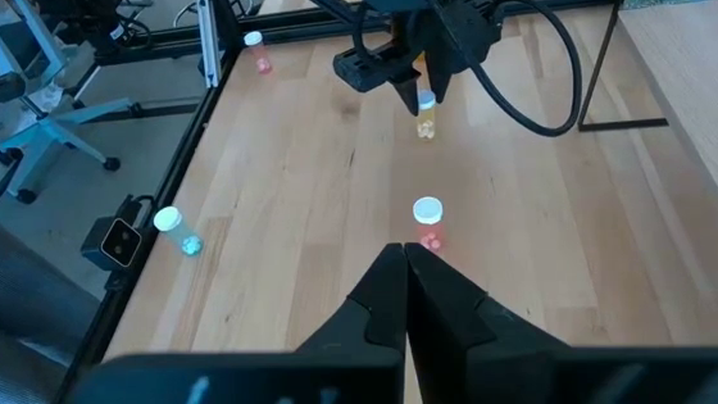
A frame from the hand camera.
the spot at (260, 16) distance from viewpoint: 0.76 m
the spot at (73, 259) to the spot at (260, 16) dist: 1.41 m
3D distance between the spot at (300, 318) and the spot at (410, 230): 0.15 m
distance from the spot at (596, 185) to the spot at (491, 246): 0.14 m
camera-to-spot at (391, 64) distance: 0.37 m
